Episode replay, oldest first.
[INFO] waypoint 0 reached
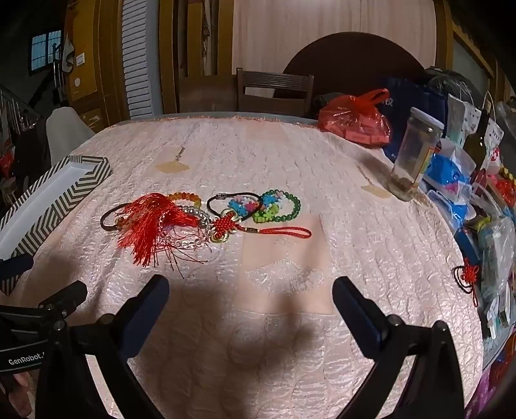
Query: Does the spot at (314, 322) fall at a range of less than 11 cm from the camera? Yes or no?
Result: No.
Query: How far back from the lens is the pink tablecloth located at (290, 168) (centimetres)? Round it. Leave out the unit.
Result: 34
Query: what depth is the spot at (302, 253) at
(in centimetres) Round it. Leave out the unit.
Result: 21
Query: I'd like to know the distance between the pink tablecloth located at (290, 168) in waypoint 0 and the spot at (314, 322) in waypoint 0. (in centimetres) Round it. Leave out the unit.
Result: 27
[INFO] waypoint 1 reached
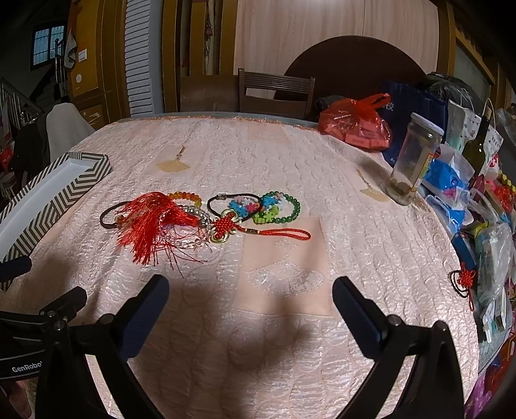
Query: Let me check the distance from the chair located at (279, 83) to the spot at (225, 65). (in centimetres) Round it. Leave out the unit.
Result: 33
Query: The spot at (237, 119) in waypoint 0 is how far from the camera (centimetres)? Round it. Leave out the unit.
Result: 54
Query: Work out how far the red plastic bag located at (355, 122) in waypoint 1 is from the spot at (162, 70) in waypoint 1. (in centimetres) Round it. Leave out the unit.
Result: 109
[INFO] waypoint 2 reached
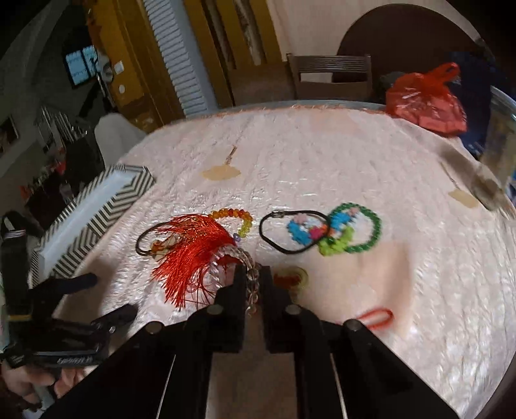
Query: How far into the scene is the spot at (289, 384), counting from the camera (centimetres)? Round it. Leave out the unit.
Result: 10
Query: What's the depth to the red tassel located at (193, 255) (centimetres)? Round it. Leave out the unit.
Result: 18
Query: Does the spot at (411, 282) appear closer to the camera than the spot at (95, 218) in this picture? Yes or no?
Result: Yes.
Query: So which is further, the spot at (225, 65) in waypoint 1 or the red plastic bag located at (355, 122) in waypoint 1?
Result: spot at (225, 65) in waypoint 1
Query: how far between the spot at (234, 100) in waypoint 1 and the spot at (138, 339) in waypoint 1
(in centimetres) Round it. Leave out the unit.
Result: 110
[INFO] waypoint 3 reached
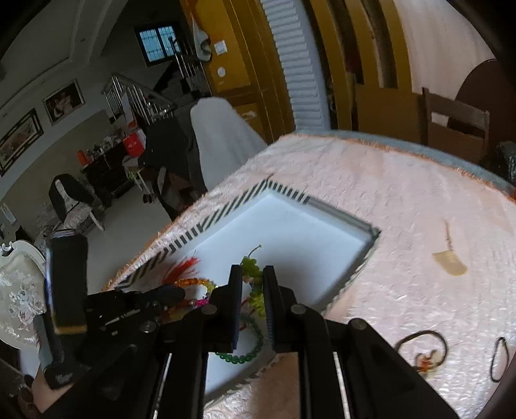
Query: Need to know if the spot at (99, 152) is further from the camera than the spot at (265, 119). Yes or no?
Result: Yes.
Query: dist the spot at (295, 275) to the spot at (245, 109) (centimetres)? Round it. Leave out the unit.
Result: 114
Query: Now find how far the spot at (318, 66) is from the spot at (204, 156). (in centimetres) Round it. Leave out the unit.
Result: 81
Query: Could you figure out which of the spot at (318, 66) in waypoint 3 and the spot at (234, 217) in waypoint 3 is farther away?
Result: spot at (318, 66) in waypoint 3
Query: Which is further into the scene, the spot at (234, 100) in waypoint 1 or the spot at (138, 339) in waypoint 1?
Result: spot at (234, 100) in waypoint 1
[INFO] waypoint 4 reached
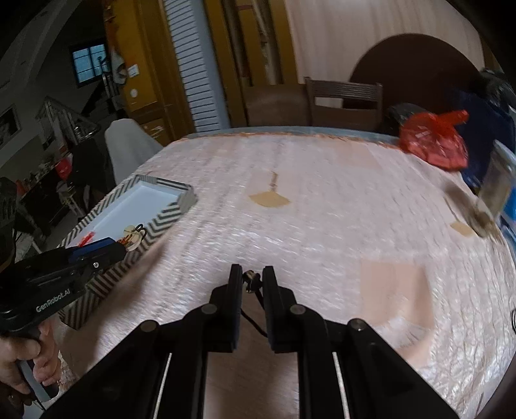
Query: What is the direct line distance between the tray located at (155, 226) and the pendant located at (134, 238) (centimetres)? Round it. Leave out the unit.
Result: 11
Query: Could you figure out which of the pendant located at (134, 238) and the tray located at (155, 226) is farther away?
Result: tray
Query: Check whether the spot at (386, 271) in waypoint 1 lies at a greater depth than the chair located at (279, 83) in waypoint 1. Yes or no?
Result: No.
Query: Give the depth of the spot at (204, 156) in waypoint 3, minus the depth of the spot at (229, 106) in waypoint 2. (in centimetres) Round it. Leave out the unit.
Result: -17
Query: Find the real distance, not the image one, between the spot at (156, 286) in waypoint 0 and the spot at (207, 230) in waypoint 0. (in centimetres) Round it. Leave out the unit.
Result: 14
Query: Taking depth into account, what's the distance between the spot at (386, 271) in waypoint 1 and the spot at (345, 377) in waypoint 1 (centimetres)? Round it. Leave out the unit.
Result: 14
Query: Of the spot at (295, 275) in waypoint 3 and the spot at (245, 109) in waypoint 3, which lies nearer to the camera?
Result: spot at (295, 275) in waypoint 3
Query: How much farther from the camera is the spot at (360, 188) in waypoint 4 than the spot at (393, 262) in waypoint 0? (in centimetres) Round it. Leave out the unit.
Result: 12
